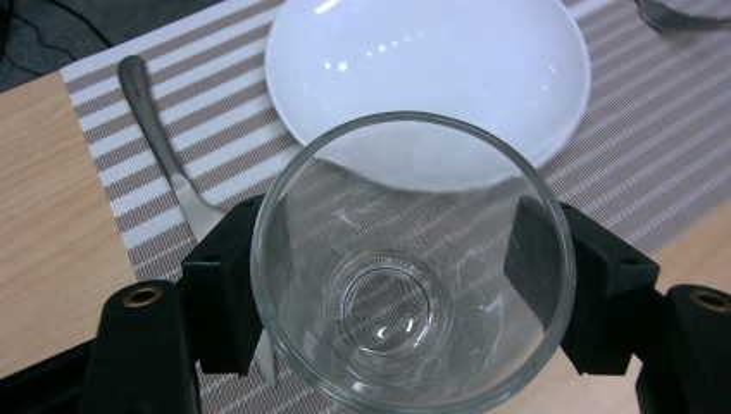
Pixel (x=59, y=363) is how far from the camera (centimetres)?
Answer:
Around 6.3 centimetres.
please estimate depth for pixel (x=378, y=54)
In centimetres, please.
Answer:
The camera is 25.0 centimetres from pixel (x=378, y=54).
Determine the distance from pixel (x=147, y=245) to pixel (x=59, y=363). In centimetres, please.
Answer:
Straight line: 16.4 centimetres.
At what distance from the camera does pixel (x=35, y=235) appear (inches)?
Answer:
It's about 8.5 inches away.
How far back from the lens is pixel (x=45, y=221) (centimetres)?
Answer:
About 21.8 centimetres from the camera.
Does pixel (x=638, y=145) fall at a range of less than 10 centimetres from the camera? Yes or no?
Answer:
no
